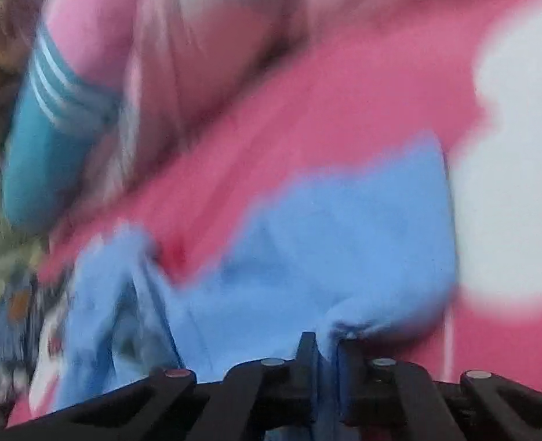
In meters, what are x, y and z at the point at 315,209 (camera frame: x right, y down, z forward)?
(0.022, -0.005, 0.213)

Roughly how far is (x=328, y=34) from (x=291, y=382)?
381 mm

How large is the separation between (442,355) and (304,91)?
27.7 cm

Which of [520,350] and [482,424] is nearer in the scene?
[482,424]

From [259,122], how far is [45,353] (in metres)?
0.41

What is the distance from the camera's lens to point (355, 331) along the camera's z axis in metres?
0.15

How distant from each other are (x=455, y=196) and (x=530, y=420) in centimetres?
13.1

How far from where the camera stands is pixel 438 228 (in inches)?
6.61

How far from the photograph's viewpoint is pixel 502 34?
0.22 meters

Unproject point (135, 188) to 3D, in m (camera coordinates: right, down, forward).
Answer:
(-0.178, -0.043, 0.549)

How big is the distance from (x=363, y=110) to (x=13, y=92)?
2.659 feet

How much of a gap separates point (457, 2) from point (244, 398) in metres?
0.31

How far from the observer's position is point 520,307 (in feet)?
0.41

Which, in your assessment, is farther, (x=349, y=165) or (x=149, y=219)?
(x=149, y=219)

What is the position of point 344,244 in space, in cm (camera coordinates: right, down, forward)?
(3.3, 1.1, 19.5)

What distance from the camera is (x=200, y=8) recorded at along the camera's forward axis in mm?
397

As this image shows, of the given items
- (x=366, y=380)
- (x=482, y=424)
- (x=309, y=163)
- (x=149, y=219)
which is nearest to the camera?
(x=482, y=424)

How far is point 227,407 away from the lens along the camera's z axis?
0.08 meters

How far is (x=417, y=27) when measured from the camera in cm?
29.0

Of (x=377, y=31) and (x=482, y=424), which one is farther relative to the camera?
(x=377, y=31)

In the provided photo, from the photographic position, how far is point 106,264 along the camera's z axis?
34.9 centimetres

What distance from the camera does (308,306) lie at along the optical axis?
0.19 m

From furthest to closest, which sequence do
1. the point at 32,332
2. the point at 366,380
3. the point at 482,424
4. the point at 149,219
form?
1. the point at 32,332
2. the point at 149,219
3. the point at 366,380
4. the point at 482,424
